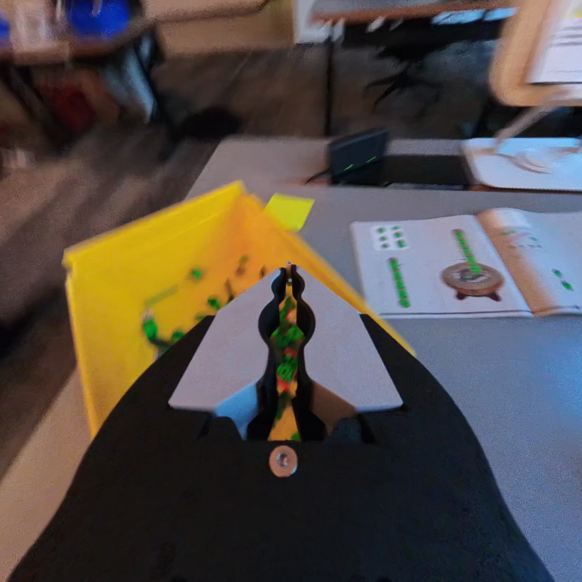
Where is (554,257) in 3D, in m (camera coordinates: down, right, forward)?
(-0.044, 0.352, 0.326)

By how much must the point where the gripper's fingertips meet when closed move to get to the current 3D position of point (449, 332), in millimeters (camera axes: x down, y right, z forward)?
(64, 188, 137)

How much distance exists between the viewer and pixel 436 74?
252.0 cm

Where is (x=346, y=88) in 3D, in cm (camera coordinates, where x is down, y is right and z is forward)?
(-207.0, 56.4, 250.1)

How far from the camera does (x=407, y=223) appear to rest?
39.2 centimetres

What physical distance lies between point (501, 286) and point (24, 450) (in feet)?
1.875

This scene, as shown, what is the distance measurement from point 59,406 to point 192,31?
19.520 ft

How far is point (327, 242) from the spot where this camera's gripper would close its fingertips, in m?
0.245

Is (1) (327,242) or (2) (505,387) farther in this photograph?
(1) (327,242)

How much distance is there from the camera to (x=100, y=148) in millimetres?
2148

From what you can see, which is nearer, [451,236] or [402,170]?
[451,236]

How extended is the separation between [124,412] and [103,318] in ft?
0.777

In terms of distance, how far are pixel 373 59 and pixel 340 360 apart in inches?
160.80

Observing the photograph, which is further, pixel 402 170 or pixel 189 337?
pixel 402 170

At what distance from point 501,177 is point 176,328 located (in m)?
0.591

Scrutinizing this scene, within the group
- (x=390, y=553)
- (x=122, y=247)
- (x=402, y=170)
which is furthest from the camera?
(x=402, y=170)

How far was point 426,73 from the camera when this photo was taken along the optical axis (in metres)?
2.544

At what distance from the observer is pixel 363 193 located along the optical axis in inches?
17.41

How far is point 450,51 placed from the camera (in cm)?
284.6

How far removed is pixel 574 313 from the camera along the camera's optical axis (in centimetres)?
28.4

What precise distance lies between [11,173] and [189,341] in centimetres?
312.2

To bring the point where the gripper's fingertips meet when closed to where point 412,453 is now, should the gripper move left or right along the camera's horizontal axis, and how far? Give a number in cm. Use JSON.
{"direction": "right", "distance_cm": 2.8}

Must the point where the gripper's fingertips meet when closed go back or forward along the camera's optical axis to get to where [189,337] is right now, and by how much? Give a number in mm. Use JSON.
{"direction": "back", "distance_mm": 67}

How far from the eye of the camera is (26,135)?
2.412m

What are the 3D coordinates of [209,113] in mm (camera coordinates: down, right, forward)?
(-1554, -712, 2135)

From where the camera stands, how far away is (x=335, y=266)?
14.00 inches

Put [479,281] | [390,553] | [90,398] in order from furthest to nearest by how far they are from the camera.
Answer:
[479,281], [90,398], [390,553]
